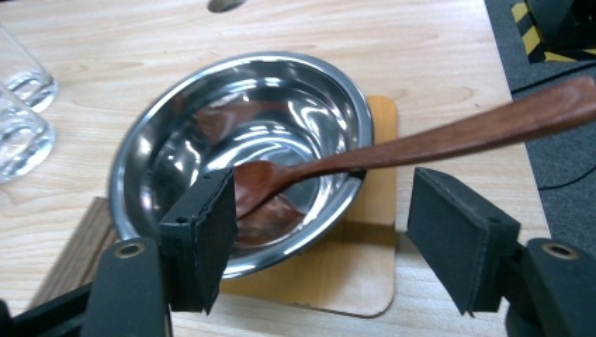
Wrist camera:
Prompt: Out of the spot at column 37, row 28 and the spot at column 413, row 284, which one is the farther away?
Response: Comparing the spot at column 413, row 284 and the spot at column 37, row 28, the more distant object is the spot at column 37, row 28.

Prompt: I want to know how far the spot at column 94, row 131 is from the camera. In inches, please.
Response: In camera coordinates, the spot at column 94, row 131 has a depth of 10.3 inches.

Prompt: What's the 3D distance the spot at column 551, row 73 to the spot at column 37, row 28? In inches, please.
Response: Straight-line distance, the spot at column 551, row 73 to the spot at column 37, row 28: 49.6 inches.

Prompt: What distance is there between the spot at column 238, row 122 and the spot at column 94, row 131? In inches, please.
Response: In the real scene, the spot at column 238, row 122 and the spot at column 94, row 131 are separated by 5.9 inches, point to point.

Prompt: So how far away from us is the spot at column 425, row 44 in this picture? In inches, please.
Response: The spot at column 425, row 44 appears at a camera distance of 9.3 inches.

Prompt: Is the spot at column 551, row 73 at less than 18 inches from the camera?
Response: No.

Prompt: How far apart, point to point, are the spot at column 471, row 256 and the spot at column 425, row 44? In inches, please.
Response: The actual distance between the spot at column 471, row 256 and the spot at column 425, row 44 is close to 8.3 inches.

